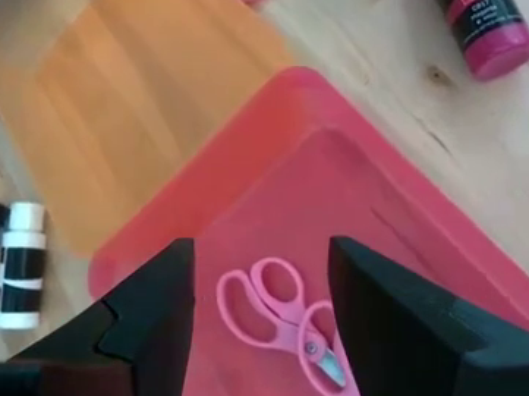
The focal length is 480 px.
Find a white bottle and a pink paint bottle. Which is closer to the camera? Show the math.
White bottle: pixel (21, 266), depth ≈ 37.3 cm
Pink paint bottle: pixel (474, 11), depth ≈ 25.6 cm
Compare the depths: 25.6 < 37.3
Closer to the camera: pink paint bottle
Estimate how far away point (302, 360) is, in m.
0.277
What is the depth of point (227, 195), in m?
0.318
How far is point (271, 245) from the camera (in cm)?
31.0
